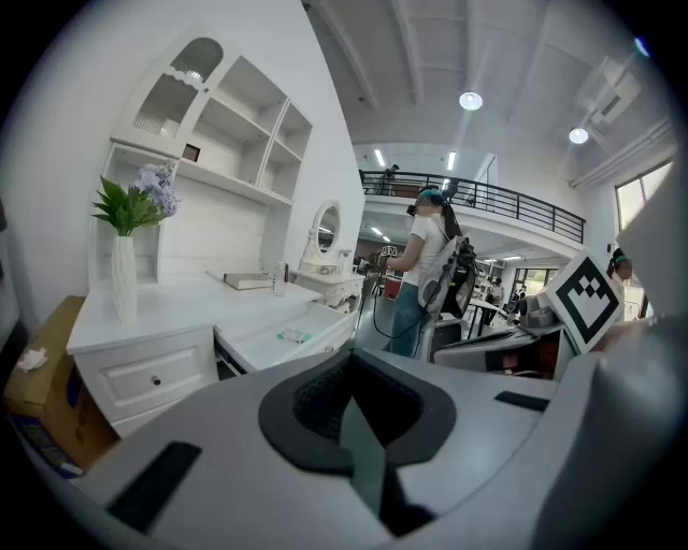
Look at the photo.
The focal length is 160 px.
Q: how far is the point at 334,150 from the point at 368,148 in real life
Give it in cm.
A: ~381.8 centimeters.
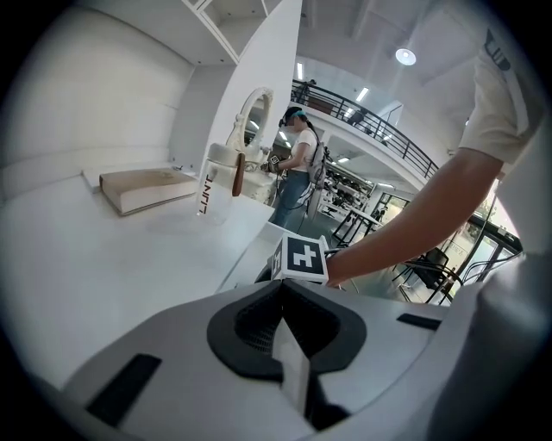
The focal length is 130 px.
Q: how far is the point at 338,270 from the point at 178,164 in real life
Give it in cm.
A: ~72.4 centimeters.
